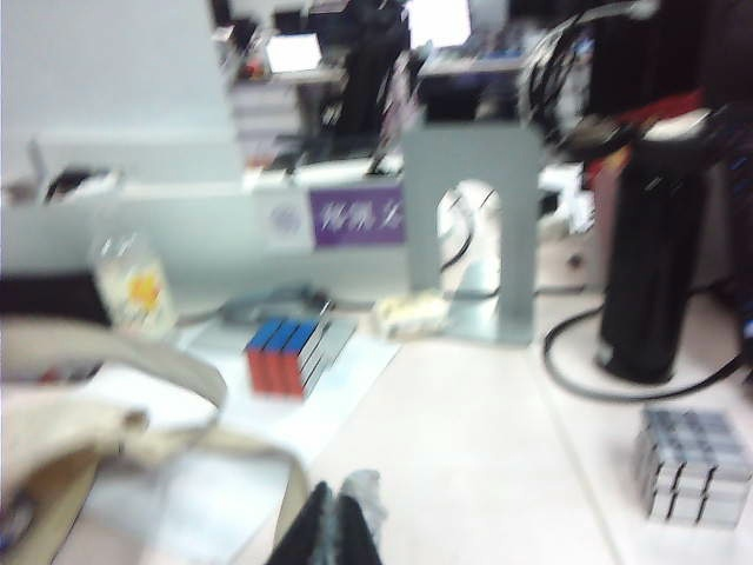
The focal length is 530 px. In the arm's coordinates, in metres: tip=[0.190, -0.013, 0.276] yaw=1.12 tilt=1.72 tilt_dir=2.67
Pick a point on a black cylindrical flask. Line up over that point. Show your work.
Black cylindrical flask: pixel (648, 258)
Where the gripper would land: below the image
Gap right in the image ≈ 0.227 m
Gap up in the image ≈ 0.370 m
Image right, in the arm's axes = (cos(yaw), sin(yaw)) = (cos(1.12), sin(1.12)) = (0.436, 0.900)
Image up, in the arm's axes = (-sin(yaw), cos(yaw)) = (-0.900, 0.436)
Move = gap right × image right + gap up × image up = 0.227 × (0.436, 0.900) + 0.370 × (-0.900, 0.436) = (-0.234, 0.366) m
Target = tip + move = (0.190, -0.013) + (-0.234, 0.366) = (-0.044, 0.353) m
Length of the move = √((-0.234)² + 0.366²) = 0.434 m
Lined up before the move (within 0.02 m)? 0.434 ≥ 0.02, so no
